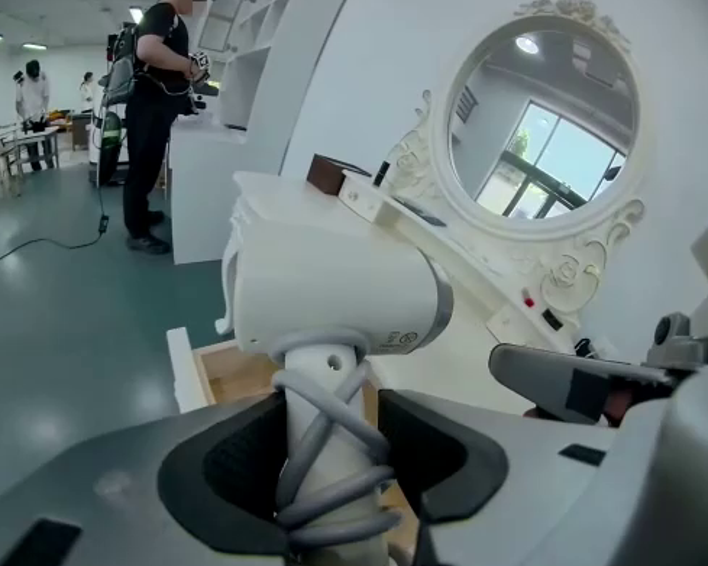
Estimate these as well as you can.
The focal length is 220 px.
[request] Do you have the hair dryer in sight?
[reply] yes
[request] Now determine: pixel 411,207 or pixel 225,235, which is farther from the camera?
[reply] pixel 225,235
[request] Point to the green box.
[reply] I don't see a green box.
